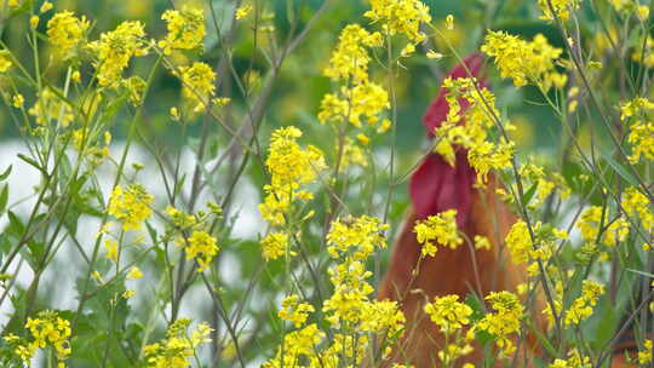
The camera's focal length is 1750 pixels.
distance camera to the rapeseed flower cluster at [354, 81]: 1.2 m
the yellow rapeseed flower at [522, 57] camera depth: 1.1 m
camera range to the spot at [286, 205]: 1.2 m
depth to the spot at [286, 200]: 1.2 m
distance from camera to the spot at [498, 208]: 1.4 m
distance from camera to the spot at [441, 265]: 1.4 m
distance between the spot at [441, 265] and the rapeseed flower cluster at [354, 81]: 0.2 m
true distance the spot at [286, 205] to the yellow rapeseed flower at [522, 57]: 0.2 m
